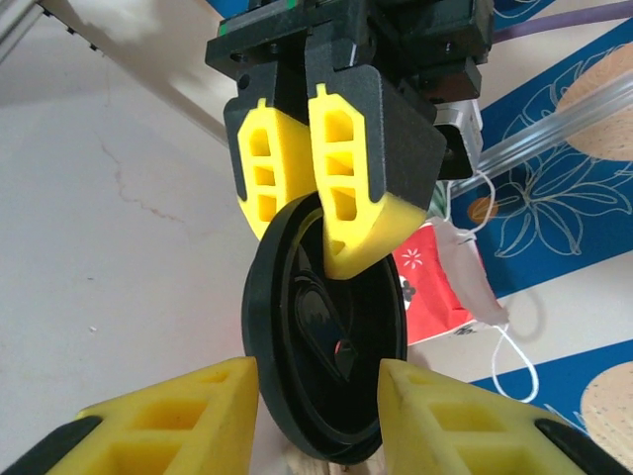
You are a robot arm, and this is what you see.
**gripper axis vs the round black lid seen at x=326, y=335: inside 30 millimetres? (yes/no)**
yes

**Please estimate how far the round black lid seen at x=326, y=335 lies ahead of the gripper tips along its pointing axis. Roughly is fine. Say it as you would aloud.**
thirty-seven millimetres

